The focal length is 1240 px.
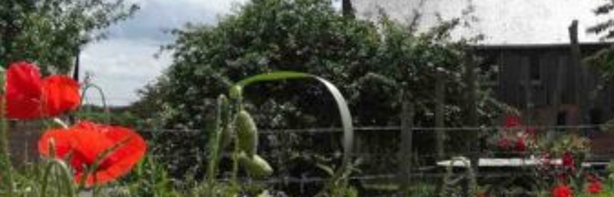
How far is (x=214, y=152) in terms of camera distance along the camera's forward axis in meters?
1.13

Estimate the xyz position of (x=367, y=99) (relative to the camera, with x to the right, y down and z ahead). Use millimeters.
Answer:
(722, 11, 14866)

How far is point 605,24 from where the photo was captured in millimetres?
24532

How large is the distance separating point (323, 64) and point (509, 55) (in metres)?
14.0

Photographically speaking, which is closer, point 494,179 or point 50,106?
point 50,106

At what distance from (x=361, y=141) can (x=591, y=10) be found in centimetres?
1553

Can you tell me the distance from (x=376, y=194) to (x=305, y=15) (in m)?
2.83

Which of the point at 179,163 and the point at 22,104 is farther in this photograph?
the point at 179,163

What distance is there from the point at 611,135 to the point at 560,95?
2519 millimetres

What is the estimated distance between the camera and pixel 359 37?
1512cm

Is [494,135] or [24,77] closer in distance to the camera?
[24,77]

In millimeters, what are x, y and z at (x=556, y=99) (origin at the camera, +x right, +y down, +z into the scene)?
(5573, 21, 27456)

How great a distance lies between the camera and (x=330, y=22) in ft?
49.4

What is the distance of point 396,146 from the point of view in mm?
13620

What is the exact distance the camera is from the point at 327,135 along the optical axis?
12899mm

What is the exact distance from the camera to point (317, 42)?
15.0 metres

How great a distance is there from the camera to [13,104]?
4.68 ft

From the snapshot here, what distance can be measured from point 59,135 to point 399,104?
535 inches

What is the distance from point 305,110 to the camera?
1415 centimetres

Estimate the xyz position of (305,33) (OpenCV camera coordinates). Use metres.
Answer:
(-0.02, -0.78, 14.95)

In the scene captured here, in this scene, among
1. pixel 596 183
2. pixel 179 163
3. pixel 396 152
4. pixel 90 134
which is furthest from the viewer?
pixel 396 152

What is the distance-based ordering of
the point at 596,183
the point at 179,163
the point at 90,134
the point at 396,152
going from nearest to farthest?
the point at 90,134 → the point at 596,183 → the point at 179,163 → the point at 396,152

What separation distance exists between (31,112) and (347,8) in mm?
28228
